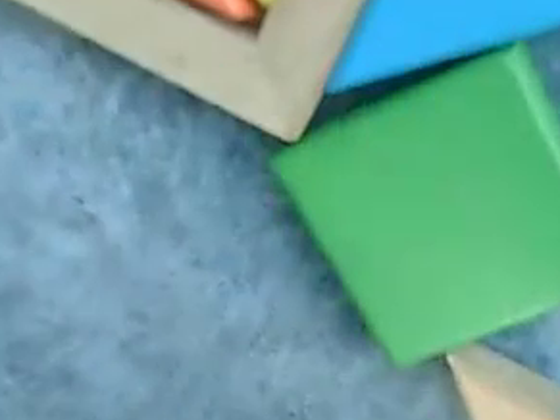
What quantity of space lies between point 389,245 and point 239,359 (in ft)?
0.123

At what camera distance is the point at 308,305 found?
13.4 centimetres

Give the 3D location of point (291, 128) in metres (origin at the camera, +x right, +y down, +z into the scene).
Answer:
(0.002, -0.010, 0.114)

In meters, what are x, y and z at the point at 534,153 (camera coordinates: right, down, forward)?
(0.032, -0.007, 0.107)

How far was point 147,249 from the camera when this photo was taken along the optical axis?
137 mm

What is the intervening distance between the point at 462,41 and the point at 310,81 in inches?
0.76

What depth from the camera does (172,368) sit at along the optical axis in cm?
14.5

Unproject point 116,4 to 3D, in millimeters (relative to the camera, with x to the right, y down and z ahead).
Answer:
(-19, -24, 113)

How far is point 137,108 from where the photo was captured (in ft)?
0.420

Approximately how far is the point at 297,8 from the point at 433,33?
1.6 cm

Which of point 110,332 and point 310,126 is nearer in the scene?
point 310,126

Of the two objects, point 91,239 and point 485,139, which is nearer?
point 485,139

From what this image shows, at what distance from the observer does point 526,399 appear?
125 mm

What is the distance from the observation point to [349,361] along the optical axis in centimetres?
13.7

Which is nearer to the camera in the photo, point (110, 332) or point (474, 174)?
point (474, 174)

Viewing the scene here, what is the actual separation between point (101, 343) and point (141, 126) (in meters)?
0.039

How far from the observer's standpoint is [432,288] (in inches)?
4.64

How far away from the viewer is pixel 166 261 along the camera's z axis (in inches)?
5.39

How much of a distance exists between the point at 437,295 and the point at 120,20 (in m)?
0.053

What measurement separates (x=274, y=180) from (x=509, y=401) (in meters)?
0.048

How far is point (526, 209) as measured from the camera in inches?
4.32
